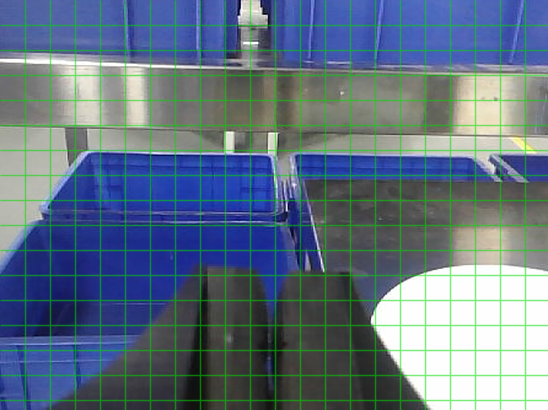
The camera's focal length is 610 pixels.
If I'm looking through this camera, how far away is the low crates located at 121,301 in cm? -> 104.4 cm
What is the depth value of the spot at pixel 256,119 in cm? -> 53.7 cm
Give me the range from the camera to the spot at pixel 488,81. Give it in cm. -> 53.0 cm
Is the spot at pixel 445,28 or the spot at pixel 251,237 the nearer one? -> the spot at pixel 445,28
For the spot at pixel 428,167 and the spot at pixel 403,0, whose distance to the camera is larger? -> the spot at pixel 428,167
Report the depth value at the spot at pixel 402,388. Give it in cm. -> 8.5 cm
